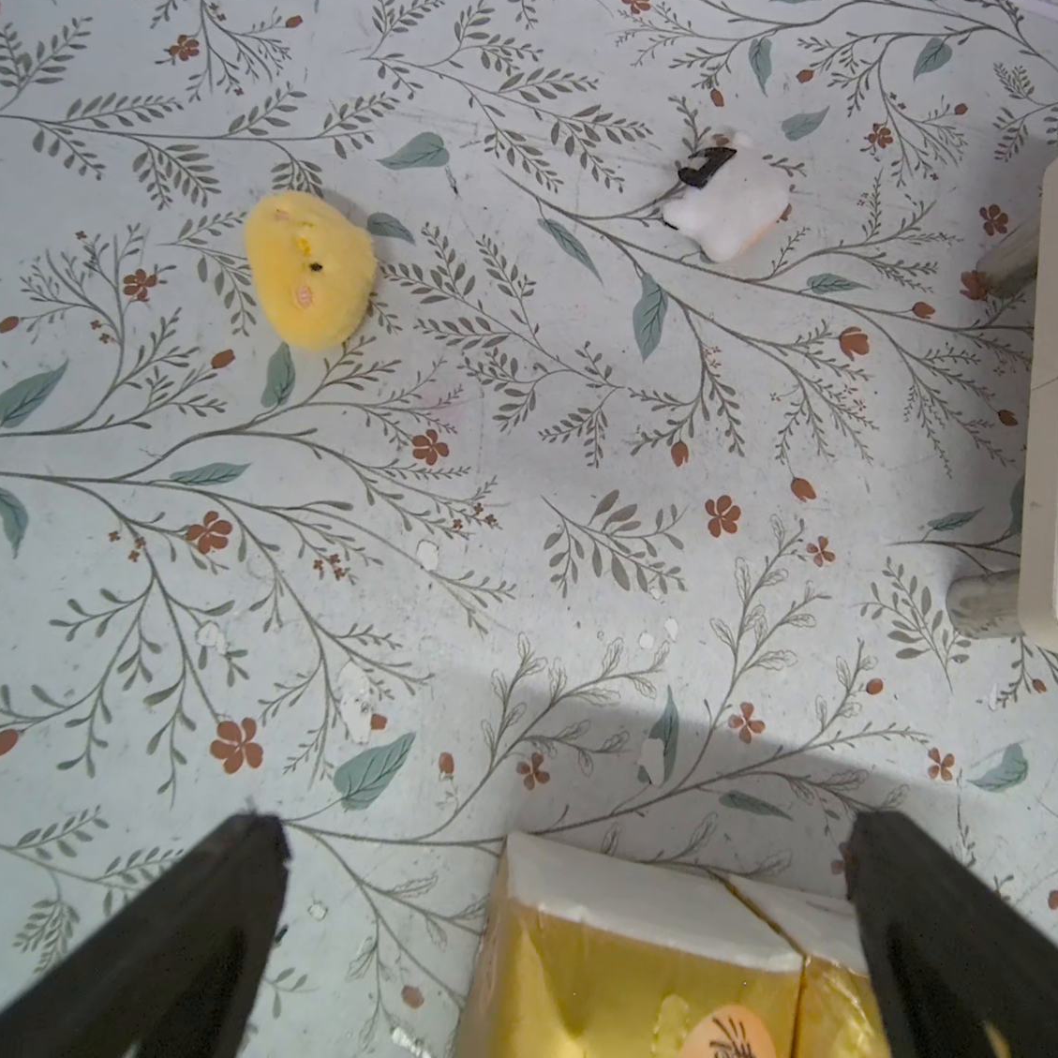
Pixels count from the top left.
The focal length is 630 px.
### Which of the small white toy located at 729,204 or the yellow toy located at 310,255 would a right-to-left scan of the image pass over second?
the yellow toy

### Suppose the robot spins its wrist half a turn around the camera's viewing axis. Would the small white toy located at 729,204 then appear left or right of the yellow toy located at 310,255?
left

